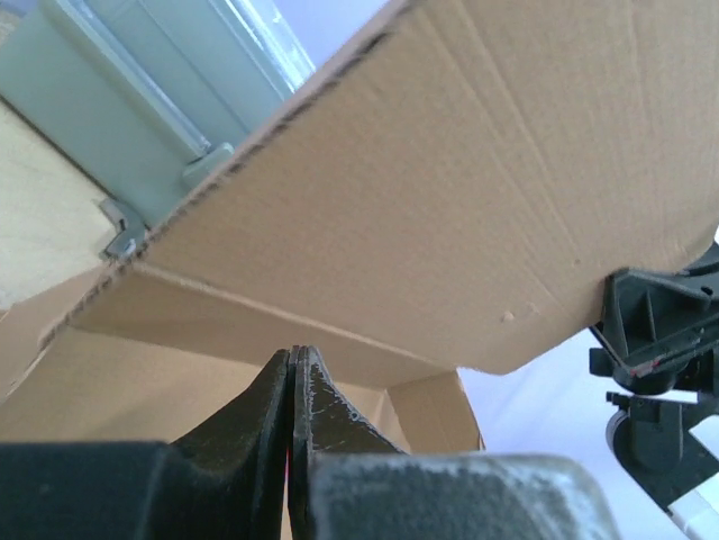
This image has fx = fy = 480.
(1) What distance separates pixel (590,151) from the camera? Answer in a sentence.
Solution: Pixel (590,151) has a depth from the camera of 6.8 in.
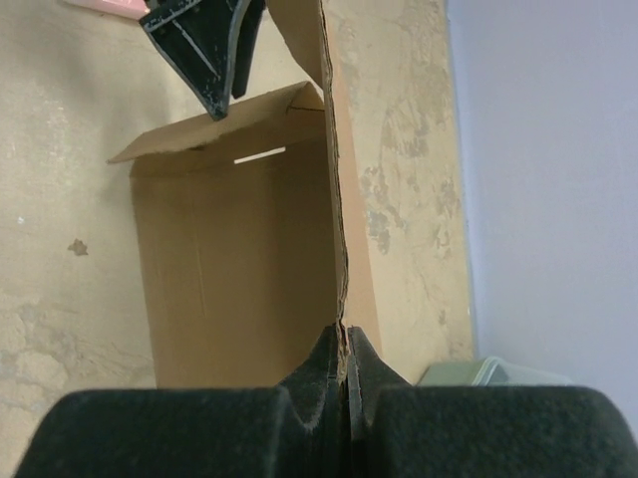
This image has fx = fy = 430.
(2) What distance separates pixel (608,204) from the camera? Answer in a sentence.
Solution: Pixel (608,204) has a depth from the camera of 22.7 in.
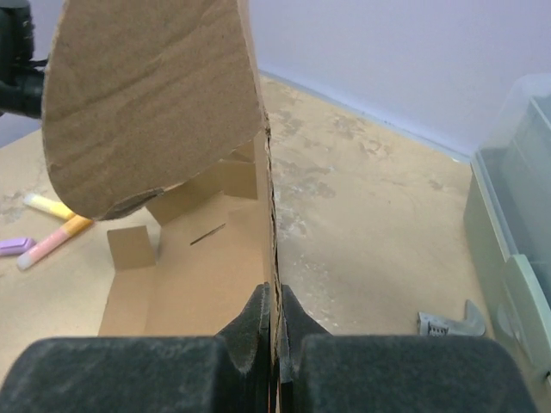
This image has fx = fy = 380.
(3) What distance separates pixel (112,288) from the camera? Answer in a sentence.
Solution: Pixel (112,288) has a depth from the camera of 19.4 in.
